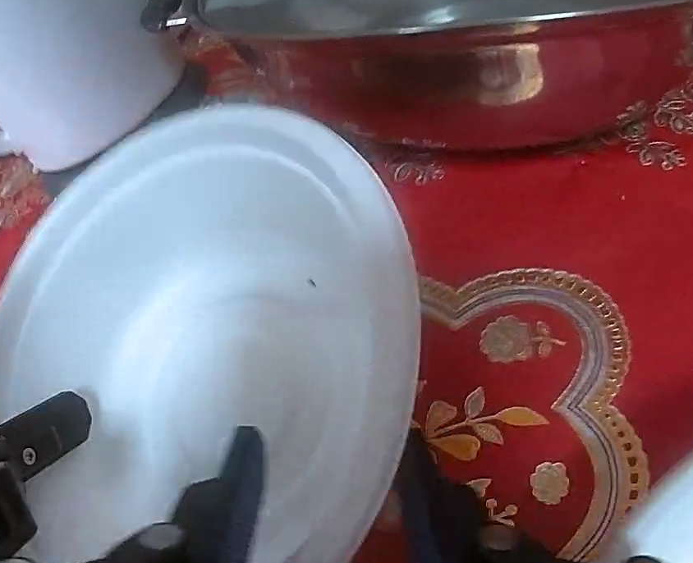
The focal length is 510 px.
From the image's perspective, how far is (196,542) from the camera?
0.077 m

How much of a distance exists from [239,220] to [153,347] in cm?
5.5

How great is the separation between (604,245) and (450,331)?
2.46 inches

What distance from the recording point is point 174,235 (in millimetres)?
169

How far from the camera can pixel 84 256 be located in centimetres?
16.1

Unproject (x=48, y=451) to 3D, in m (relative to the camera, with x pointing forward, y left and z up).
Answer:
(0.127, 0.089, -0.050)

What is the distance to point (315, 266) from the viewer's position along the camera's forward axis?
0.522 ft

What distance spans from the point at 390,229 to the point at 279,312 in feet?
0.205

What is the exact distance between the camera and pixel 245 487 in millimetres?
96

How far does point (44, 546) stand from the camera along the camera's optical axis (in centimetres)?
11.3

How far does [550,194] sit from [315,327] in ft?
0.326

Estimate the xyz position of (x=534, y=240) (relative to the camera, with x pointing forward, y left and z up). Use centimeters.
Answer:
(16.8, -6.5, 1.5)

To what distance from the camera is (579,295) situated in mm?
151

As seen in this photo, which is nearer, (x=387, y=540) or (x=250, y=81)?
(x=387, y=540)

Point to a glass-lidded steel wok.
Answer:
[466, 26]

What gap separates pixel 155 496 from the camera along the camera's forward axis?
5.69 inches

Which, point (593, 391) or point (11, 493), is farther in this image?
point (593, 391)

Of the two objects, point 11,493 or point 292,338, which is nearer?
point 11,493
